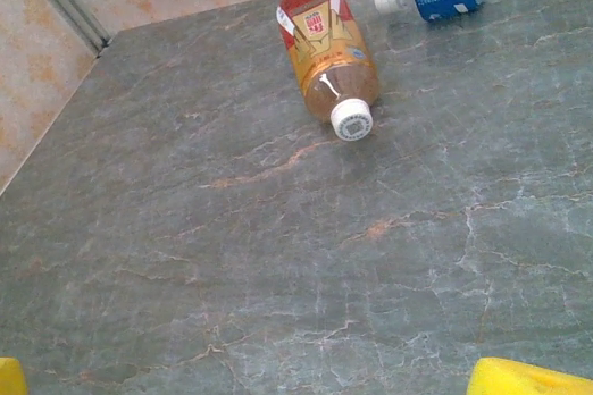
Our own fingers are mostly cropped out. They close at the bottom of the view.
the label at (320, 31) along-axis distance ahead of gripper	34.1 centimetres
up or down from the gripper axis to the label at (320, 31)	Up
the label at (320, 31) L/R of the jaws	Right
